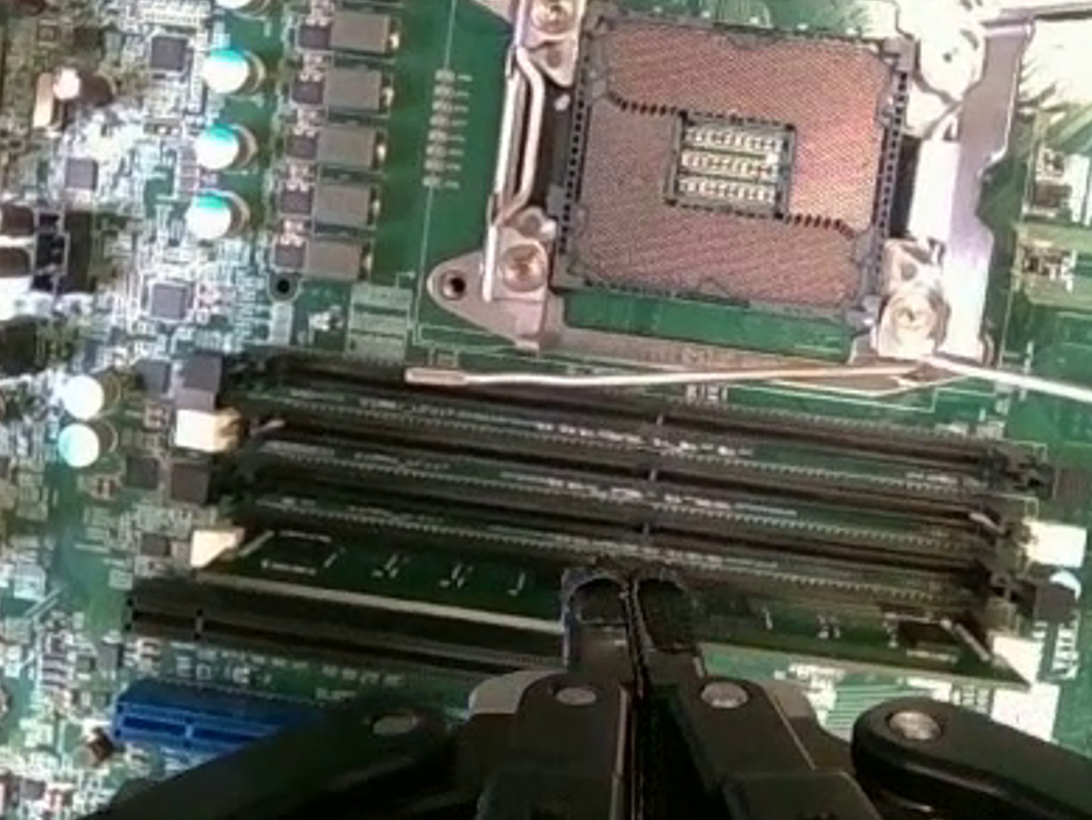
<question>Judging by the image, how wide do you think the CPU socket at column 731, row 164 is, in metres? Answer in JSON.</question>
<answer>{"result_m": 0.058}</answer>
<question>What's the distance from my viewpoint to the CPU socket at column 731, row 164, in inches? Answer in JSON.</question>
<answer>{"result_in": 7.9}</answer>
